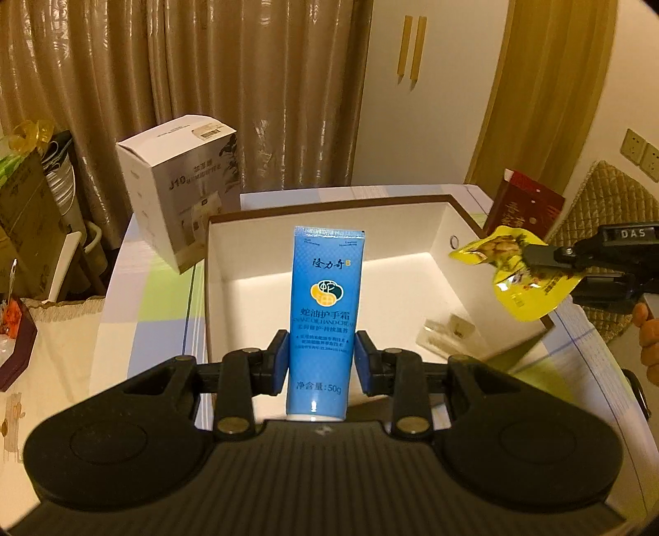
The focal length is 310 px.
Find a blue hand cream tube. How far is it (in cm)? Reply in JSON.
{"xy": [325, 255], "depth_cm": 13.1}
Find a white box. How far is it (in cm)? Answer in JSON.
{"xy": [179, 168], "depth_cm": 33.4}
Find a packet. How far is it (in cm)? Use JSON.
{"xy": [529, 292], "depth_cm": 20.3}
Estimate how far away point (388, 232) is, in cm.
43.8
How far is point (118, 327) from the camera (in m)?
0.345
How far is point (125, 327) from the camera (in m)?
0.348
